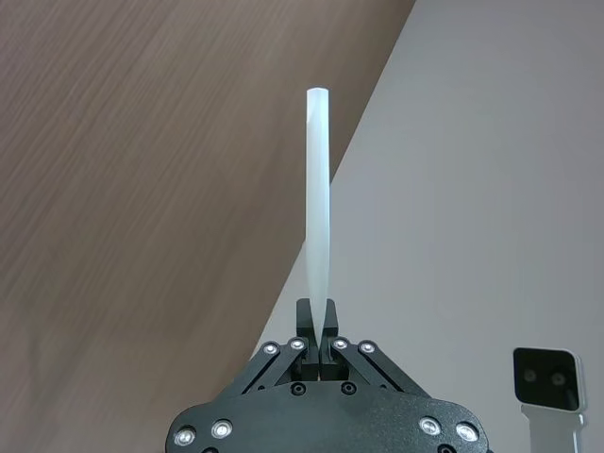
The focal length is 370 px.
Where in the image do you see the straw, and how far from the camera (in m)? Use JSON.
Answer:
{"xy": [318, 189], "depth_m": 0.175}

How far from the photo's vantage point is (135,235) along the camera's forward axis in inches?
14.45

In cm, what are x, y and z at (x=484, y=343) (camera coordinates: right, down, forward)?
(27.8, 18.9, 56.6)

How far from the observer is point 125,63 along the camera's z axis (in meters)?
0.297

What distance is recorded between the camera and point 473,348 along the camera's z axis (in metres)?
0.571

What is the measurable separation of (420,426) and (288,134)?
20.13 inches

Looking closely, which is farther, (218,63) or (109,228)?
(218,63)

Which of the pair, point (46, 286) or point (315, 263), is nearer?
point (315, 263)

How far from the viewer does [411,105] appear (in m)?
0.774

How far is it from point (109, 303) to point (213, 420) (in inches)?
11.65

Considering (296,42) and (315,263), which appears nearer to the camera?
(315,263)

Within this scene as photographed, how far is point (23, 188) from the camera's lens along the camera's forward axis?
255 millimetres

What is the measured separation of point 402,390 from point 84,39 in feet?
0.980

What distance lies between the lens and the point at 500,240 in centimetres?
60.8

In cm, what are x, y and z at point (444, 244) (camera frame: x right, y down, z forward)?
(24.7, 4.2, 64.8)

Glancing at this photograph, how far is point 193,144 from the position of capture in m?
0.400

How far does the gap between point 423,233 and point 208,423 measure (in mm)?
610

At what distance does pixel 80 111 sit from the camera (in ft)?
0.905
